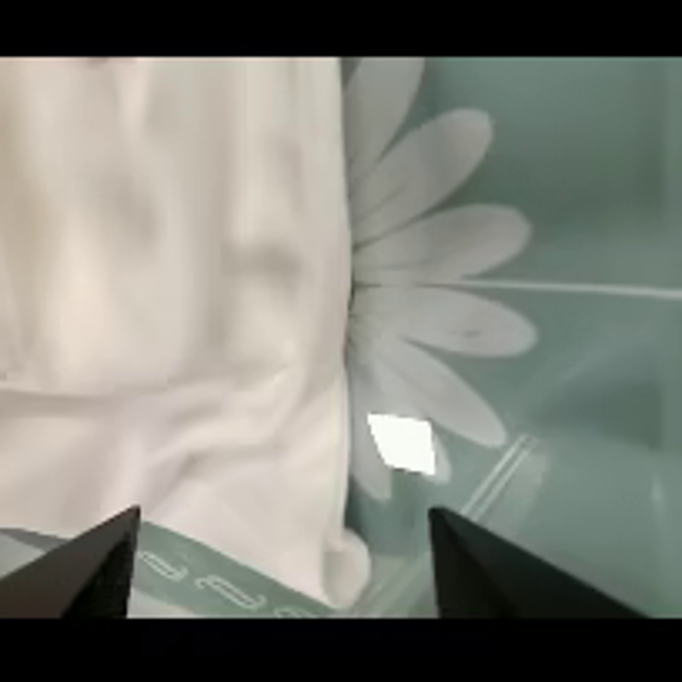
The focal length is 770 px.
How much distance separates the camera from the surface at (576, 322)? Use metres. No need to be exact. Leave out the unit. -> 0.16
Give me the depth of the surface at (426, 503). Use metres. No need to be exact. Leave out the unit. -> 0.20
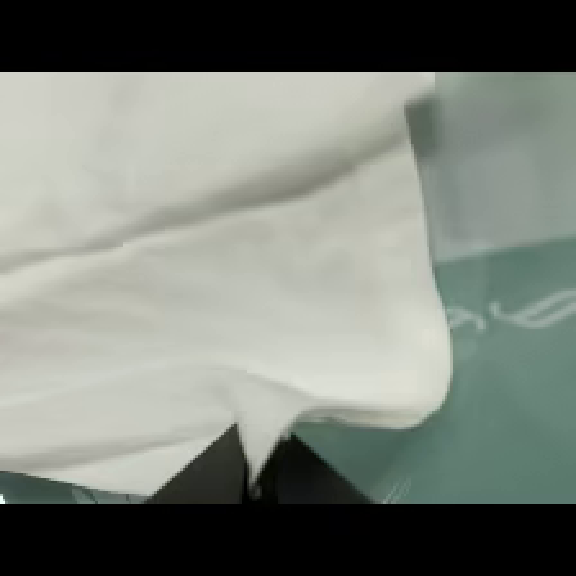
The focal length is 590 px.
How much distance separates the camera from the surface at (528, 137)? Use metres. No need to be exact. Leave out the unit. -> 0.17
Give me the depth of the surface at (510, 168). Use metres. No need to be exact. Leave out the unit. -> 0.18
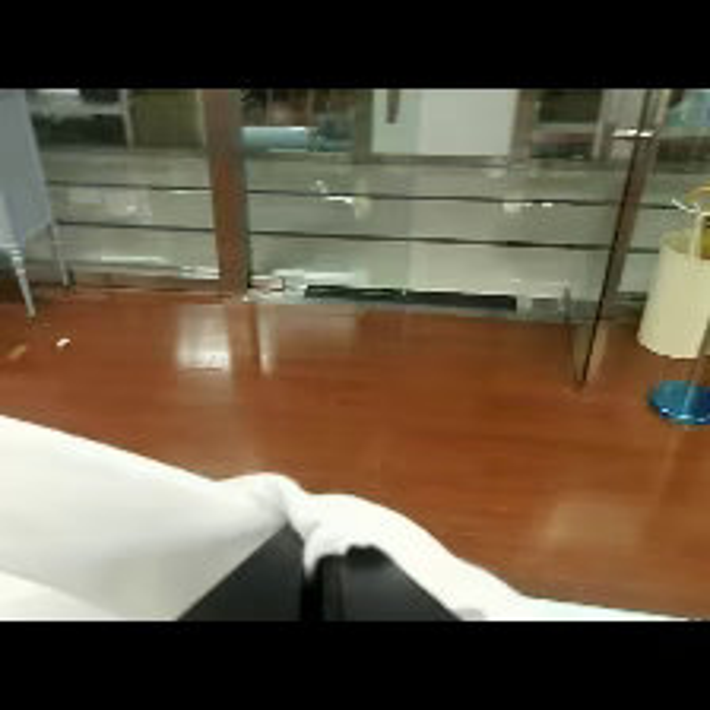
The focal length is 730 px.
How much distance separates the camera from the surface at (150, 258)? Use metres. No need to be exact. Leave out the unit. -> 2.23
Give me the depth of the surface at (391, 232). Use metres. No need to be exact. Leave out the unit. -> 2.00
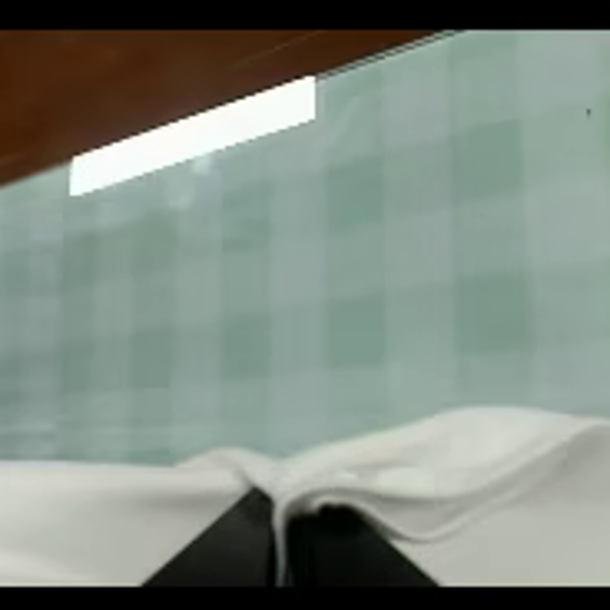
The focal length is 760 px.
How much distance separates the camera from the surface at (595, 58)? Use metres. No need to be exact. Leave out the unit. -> 0.40
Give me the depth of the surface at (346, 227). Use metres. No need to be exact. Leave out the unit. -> 0.46
